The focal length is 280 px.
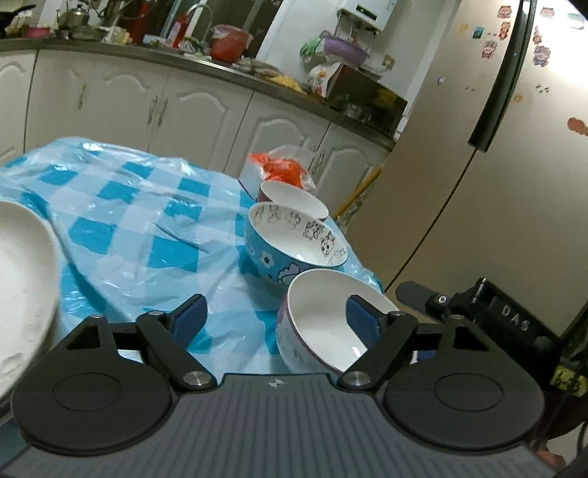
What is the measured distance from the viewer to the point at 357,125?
1.131 metres

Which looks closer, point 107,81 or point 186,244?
point 186,244

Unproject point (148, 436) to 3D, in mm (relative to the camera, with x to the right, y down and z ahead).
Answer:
(-26, 40, 37)

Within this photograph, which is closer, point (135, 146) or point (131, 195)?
point (131, 195)

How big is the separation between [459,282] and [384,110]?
1.006 metres

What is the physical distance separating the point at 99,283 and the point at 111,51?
1140mm

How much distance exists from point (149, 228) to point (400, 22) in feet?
6.035

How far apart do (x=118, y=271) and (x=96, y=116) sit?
111.4cm

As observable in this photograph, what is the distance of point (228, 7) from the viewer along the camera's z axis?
1.187 m

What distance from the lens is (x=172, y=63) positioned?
0.860 meters

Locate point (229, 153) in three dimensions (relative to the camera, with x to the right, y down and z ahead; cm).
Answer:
(-21.8, -33.6, 111.2)

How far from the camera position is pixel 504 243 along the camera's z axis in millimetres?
441

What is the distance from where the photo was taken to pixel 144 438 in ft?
0.119

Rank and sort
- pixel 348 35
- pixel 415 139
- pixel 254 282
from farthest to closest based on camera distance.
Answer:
pixel 348 35
pixel 415 139
pixel 254 282

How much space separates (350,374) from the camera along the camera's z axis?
0.201ft

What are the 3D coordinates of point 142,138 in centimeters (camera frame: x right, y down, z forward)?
(-59.0, -39.9, 100.4)

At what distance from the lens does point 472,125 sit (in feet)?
1.834

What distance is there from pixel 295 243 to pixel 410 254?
0.537 metres

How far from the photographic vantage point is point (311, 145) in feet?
3.783

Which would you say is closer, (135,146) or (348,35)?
(135,146)

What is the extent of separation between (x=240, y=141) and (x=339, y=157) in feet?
1.497

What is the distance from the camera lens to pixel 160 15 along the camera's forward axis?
1103 mm

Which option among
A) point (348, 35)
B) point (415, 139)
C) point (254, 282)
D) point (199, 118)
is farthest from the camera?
point (348, 35)
